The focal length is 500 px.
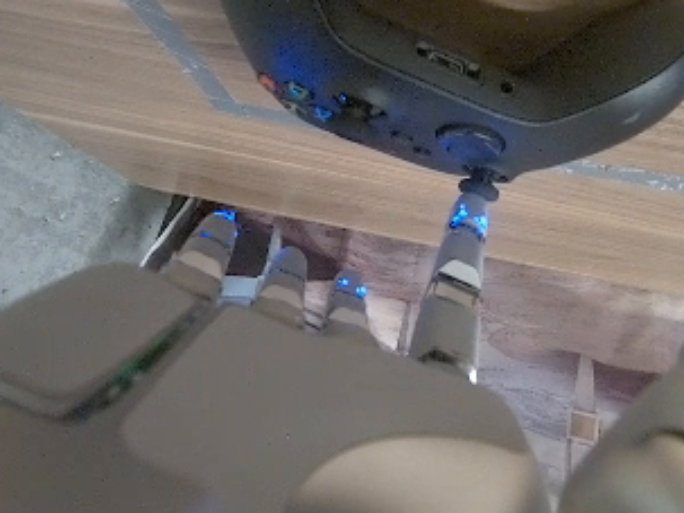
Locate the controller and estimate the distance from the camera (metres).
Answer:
(389,71), 0.142 metres

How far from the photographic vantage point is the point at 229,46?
250 mm

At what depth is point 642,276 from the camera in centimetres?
43.9

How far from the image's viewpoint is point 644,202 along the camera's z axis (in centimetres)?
28.8

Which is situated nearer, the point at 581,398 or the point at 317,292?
the point at 581,398

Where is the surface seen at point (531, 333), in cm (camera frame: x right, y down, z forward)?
(19.2, 7.1, 48.8)

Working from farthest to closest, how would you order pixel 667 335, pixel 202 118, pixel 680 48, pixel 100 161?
pixel 100 161
pixel 667 335
pixel 202 118
pixel 680 48

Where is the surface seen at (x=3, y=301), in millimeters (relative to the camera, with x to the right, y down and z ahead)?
(-306, 36, 513)

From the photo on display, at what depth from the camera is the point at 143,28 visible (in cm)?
25.7

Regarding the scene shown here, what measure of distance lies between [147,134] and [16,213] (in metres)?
0.174

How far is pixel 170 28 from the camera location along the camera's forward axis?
24.9 centimetres

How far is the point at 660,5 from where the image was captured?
0.140m

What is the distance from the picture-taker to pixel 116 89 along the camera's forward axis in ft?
1.136

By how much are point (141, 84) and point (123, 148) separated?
0.165 metres

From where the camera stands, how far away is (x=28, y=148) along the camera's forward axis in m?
0.495

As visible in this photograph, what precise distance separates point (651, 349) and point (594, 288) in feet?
0.241

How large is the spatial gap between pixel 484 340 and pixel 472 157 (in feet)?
1.218

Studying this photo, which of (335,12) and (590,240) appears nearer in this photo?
(335,12)
